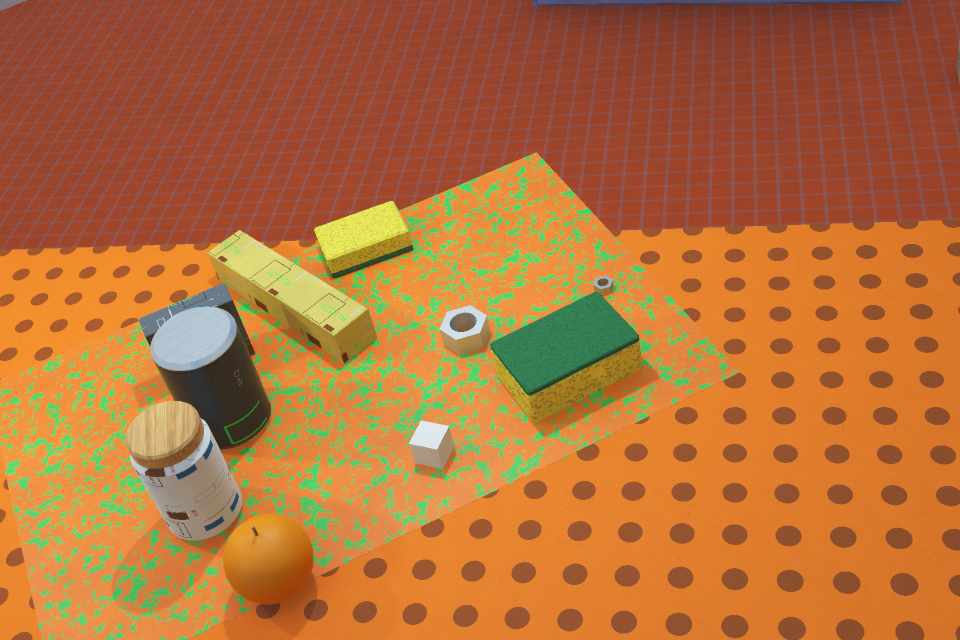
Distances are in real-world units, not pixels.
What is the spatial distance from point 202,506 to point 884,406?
0.550m

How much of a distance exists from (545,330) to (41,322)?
1.750 ft

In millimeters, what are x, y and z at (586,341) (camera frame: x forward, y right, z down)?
(1024, 90, 18)

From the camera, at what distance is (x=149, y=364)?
1.157m

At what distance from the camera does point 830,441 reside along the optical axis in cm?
95.9

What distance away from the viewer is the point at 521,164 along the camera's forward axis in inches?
50.49

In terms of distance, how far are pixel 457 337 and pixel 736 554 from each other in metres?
0.320

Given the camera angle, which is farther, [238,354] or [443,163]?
[443,163]

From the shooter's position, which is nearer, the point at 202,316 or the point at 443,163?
the point at 202,316

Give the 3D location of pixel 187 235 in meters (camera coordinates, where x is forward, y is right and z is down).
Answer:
(2.579, -0.621, -0.179)

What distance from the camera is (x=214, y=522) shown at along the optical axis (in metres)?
0.979

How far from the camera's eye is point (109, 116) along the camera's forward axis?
2.977 meters

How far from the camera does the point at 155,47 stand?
3185 millimetres

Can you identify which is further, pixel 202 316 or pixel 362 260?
pixel 362 260

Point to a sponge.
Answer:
[363, 239]

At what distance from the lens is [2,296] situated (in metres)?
1.270

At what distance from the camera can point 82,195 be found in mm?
2753

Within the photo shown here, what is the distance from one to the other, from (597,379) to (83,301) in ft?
1.815

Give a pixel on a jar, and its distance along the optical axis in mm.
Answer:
(183, 470), 931 mm
